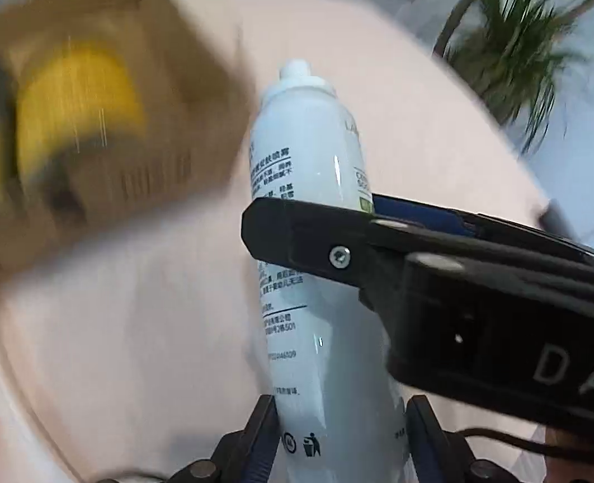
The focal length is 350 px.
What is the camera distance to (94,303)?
0.182 meters

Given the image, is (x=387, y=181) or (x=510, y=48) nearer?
(x=387, y=181)

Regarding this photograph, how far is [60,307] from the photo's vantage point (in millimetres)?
173

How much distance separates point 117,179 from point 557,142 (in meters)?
1.614

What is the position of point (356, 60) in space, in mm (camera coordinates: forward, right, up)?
(435, 74, 261)

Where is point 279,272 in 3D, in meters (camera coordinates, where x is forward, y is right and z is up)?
(0.106, -0.005, -0.010)

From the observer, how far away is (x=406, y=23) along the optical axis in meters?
1.223

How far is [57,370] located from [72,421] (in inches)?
1.20

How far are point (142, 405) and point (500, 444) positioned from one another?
0.284 m

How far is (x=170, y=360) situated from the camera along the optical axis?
0.182 m

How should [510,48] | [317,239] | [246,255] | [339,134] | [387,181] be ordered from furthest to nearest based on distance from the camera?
[510,48] → [387,181] → [246,255] → [339,134] → [317,239]

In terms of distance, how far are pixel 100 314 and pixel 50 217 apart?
66 millimetres

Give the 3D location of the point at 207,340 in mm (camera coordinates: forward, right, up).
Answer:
(196, -55, -57)

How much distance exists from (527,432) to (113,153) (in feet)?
1.305

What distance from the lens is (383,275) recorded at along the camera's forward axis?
2.85 inches

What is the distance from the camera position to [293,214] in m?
0.090

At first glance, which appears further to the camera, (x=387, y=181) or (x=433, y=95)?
(x=433, y=95)

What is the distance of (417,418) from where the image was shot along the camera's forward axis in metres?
0.091

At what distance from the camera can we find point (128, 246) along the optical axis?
8.17 inches

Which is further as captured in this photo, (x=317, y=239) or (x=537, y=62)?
(x=537, y=62)

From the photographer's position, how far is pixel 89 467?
0.133 m

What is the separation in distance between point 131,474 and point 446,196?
1.216ft

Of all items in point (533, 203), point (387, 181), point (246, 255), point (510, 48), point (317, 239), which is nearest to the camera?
point (317, 239)
